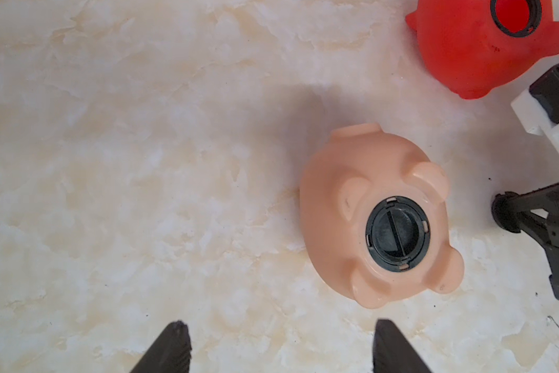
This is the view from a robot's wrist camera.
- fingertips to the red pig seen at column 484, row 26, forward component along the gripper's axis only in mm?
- 220 millimeters
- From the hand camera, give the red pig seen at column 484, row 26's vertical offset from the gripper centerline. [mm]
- up by 40 millimeters
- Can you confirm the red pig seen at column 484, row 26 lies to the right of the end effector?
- yes
